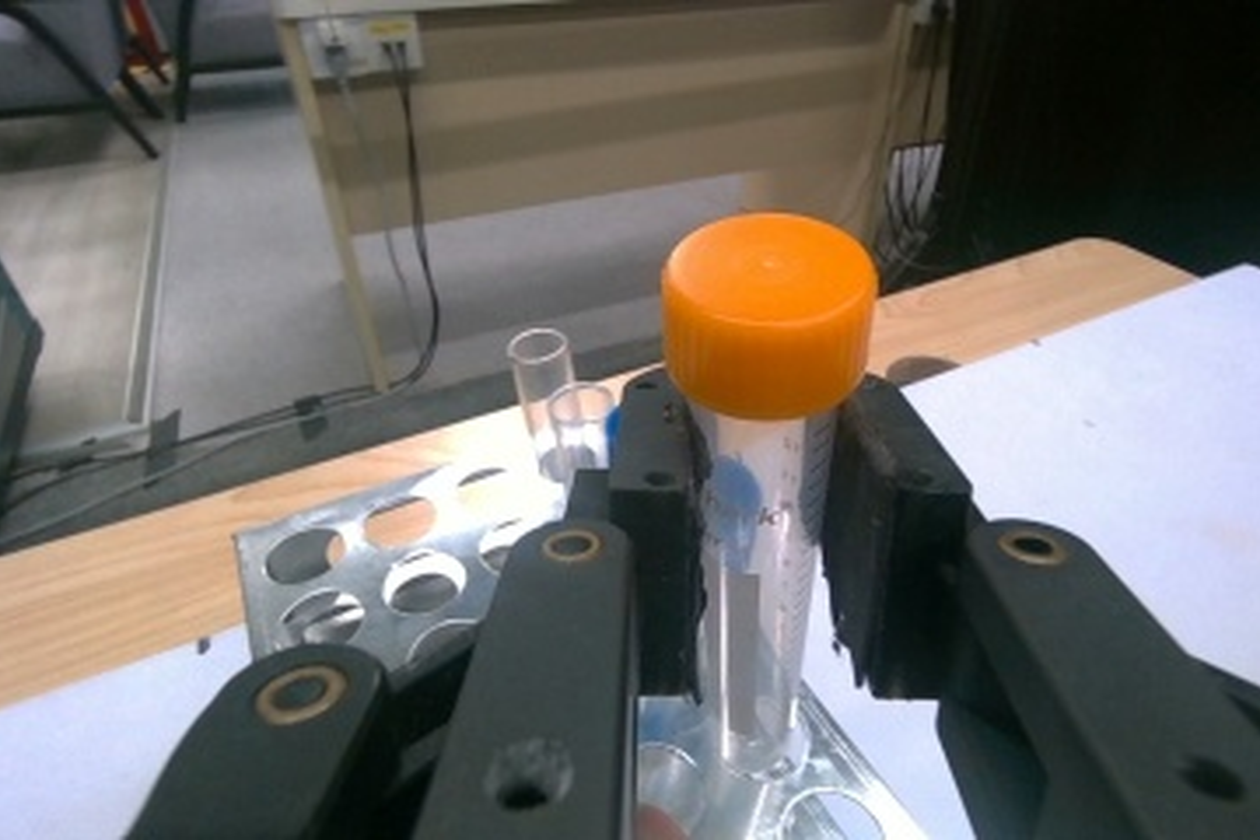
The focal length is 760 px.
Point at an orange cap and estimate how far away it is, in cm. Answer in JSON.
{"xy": [771, 274], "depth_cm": 8.6}
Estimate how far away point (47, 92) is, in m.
2.541
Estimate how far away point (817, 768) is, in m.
0.138
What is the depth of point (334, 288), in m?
1.924
